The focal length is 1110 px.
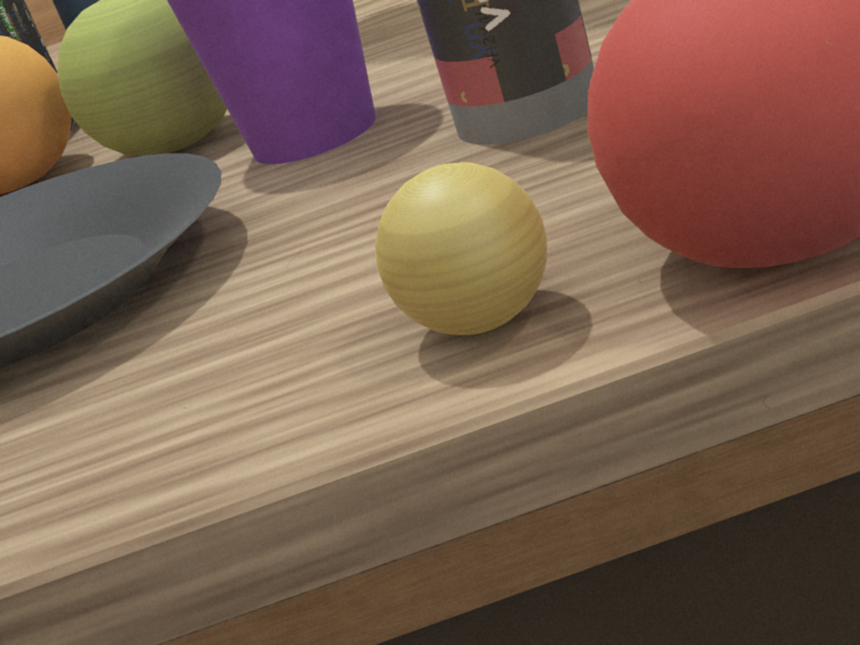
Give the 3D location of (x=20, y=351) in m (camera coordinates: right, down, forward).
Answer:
(-0.130, 0.009, 0.351)

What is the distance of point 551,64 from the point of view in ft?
1.276

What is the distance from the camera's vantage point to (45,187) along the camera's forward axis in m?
0.463

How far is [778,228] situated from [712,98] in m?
0.032

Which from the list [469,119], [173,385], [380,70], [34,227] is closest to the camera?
[173,385]

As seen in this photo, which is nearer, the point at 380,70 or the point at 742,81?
the point at 742,81

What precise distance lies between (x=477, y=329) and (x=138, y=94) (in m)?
0.275

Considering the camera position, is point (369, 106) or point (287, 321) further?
point (369, 106)

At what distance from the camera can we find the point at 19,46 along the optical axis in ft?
1.758

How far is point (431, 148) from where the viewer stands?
1.382ft

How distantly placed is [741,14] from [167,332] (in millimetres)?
197

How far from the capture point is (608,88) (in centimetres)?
24.8

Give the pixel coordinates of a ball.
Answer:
(460, 248)

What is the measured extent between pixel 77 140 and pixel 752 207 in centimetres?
47.0

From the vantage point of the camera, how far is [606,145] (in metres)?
0.252

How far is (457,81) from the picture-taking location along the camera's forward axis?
1.309ft

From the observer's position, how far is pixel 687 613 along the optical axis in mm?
1215

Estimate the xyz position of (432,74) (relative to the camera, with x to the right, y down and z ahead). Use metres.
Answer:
(0.001, -0.114, 0.513)
